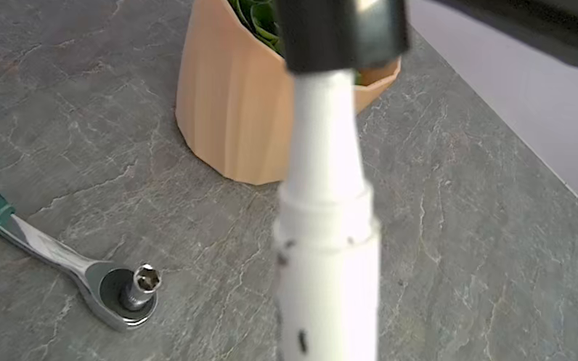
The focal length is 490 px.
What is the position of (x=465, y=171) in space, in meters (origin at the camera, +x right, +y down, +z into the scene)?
(0.186, -0.010, 0.505)

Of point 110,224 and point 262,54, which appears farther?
point 110,224

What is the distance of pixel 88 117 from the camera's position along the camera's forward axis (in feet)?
1.095

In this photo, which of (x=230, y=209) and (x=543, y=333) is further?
(x=543, y=333)

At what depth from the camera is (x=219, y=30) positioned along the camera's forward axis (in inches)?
10.61

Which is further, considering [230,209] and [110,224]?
[230,209]

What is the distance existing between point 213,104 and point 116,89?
0.305 ft

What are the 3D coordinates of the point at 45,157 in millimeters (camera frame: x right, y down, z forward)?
(-146, -14, 305)

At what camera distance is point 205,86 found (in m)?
0.304

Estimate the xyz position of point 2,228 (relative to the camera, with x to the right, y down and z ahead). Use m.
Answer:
(-0.148, 0.022, 0.265)

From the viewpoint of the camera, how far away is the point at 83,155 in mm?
318

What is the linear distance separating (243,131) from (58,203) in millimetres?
114

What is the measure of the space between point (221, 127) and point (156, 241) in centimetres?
7.7

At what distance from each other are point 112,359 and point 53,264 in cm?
5.7

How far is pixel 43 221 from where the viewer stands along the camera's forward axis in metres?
0.285

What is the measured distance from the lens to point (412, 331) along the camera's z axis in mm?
362

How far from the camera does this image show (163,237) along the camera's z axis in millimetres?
312

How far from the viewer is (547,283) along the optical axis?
466 millimetres

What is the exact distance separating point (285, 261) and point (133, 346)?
0.806ft

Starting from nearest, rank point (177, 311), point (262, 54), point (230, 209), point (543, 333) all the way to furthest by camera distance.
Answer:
point (262, 54)
point (177, 311)
point (230, 209)
point (543, 333)

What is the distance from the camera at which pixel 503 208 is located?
0.501 metres

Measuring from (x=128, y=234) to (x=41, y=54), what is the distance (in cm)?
13.9

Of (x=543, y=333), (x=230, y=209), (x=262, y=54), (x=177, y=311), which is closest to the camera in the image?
(x=262, y=54)
